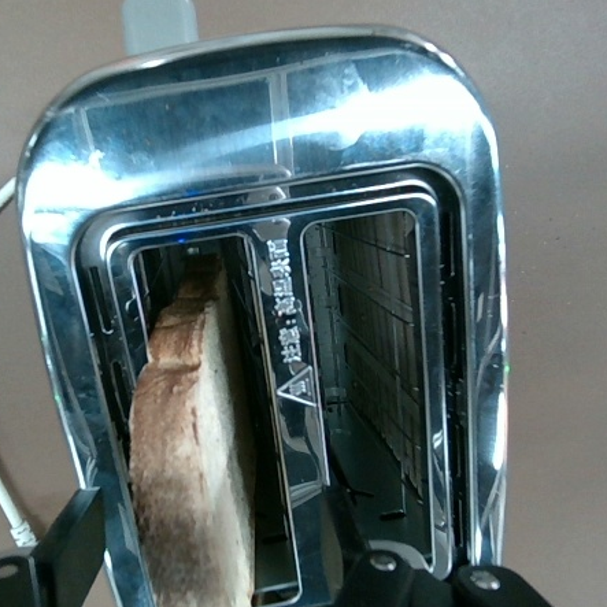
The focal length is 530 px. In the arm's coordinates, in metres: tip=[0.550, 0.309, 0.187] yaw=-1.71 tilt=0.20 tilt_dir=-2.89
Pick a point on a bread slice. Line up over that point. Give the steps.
Bread slice: at (192, 454)
Spot straight below the gripper: (213, 510)
Error right in the picture ≈ -0.005 m
Error up in the picture ≈ 0.035 m
Picture right, in the arm's axes = (cos(yaw), sin(yaw)) = (cos(-1.71), sin(-1.71)) = (-0.139, -0.990)
Picture up, in the arm's axes = (-sin(yaw), cos(yaw)) = (0.990, -0.139)
Move = error right × picture right + error up × picture up = -0.005 × (-0.139, -0.990) + 0.035 × (0.990, -0.139) = (0.035, 0.000) m
Goal = tip + move = (0.550, 0.309) + (0.035, 0.000) = (0.585, 0.309) m
Length of the move = √(0.035² + 0.000²) = 0.035 m
Already lined up (within 0.02 m)? 0.035 ≥ 0.02, so no
